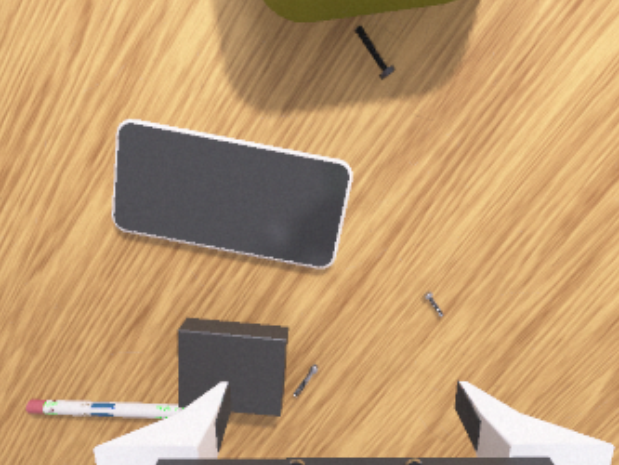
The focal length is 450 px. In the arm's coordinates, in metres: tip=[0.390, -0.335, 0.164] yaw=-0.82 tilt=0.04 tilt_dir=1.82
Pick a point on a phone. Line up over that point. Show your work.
Phone: pixel (229, 194)
Going straight down, the gripper lands at: (338, 293)
Gap right in the image ≈ -0.067 m
Gap up in the image ≈ 0.066 m
Image right, in the arm's axes = (cos(yaw), sin(yaw)) = (cos(-0.82), sin(-0.82)) = (0.682, -0.731)
Image up, in the arm's axes = (-sin(yaw), cos(yaw)) = (0.731, 0.682)
Move = gap right · image right + gap up · image up = -0.067 · (0.682, -0.731) + 0.066 · (0.731, 0.682) = (0.003, 0.094) m
Target = tip + move = (0.390, -0.335) + (0.003, 0.094) = (0.393, -0.241) m
Length of the move = √(0.003² + 0.094²) = 0.094 m
Lined up to begin with (within 0.02 m)? 0.094 ≥ 0.02, so no
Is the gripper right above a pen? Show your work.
Pen: pixel (103, 408)
Going straight down, the gripper lands at: (338, 293)
Gap right in the image ≈ -0.166 m
Gap up in the image ≈ -0.086 m
Image right, in the arm's axes = (cos(yaw), sin(yaw)) = (cos(-0.82), sin(-0.82)) = (0.682, -0.731)
Image up, in the arm's axes = (-sin(yaw), cos(yaw)) = (0.731, 0.682)
Move = gap right · image right + gap up · image up = -0.166 · (0.682, -0.731) + (-0.086) · (0.731, 0.682) = (-0.176, 0.063) m
Target = tip + move = (0.390, -0.335) + (-0.176, 0.063) = (0.214, -0.272) m
Length of the move = √((-0.176)² + 0.063²) = 0.187 m
Lined up (within 0.02 m)? 0.187 ≥ 0.02, so no
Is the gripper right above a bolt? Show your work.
Bolt: pixel (311, 372)
Going straight down, the gripper lands at: (338, 293)
Gap right in the image ≈ -0.018 m
Gap up in the image ≈ -0.057 m
Image right, in the arm's axes = (cos(yaw), sin(yaw)) = (cos(-0.82), sin(-0.82)) = (0.682, -0.731)
Image up, in the arm's axes = (-sin(yaw), cos(yaw)) = (0.731, 0.682)
Move = gap right · image right + gap up · image up = -0.018 · (0.682, -0.731) + (-0.057) · (0.731, 0.682) = (-0.054, -0.026) m
Target = tip + move = (0.390, -0.335) + (-0.054, -0.026) = (0.336, -0.361) m
Length of the move = √((-0.054)² + (-0.026)²) = 0.060 m
Lined up (within 0.02 m)? 0.060 ≥ 0.02, so no
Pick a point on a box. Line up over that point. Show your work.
Box: pixel (235, 361)
Going straight down, the gripper lands at: (338, 293)
Gap right in the image ≈ -0.067 m
Gap up in the image ≈ -0.041 m
Image right, in the arm's axes = (cos(yaw), sin(yaw)) = (cos(-0.82), sin(-0.82)) = (0.682, -0.731)
Image up, in the arm's axes = (-sin(yaw), cos(yaw)) = (0.731, 0.682)
Move = gap right · image right + gap up · image up = -0.067 · (0.682, -0.731) + (-0.041) · (0.731, 0.682) = (-0.076, 0.021) m
Target = tip + move = (0.390, -0.335) + (-0.076, 0.021) = (0.314, -0.314) m
Length of the move = √((-0.076)² + 0.021²) = 0.079 m
Lined up to begin with (within 0.02 m)? 0.079 ≥ 0.02, so no
